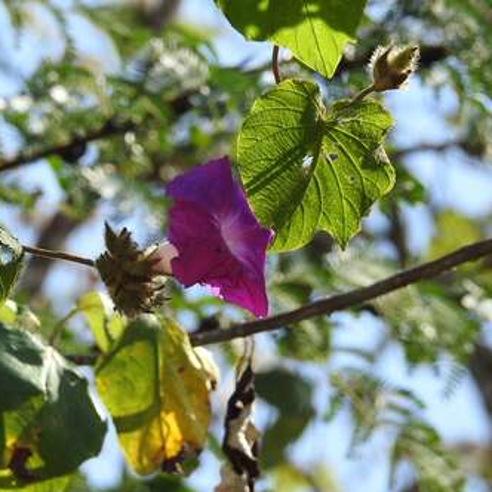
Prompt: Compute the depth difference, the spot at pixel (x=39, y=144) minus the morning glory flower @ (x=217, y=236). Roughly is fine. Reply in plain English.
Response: I'd say 16 inches.

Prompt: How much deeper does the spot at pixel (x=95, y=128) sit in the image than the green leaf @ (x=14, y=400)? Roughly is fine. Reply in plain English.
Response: The gap is 14 inches.

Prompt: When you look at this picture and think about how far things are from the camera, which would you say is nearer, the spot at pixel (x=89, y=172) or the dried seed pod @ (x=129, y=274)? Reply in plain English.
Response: The dried seed pod @ (x=129, y=274).

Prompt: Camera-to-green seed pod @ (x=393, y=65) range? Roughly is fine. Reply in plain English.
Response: Around 28 inches.

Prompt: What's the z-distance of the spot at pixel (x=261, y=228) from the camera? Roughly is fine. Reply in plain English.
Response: 28 inches from the camera.

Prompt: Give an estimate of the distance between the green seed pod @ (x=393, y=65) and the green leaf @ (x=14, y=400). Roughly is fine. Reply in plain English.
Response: I'd say 7 inches.

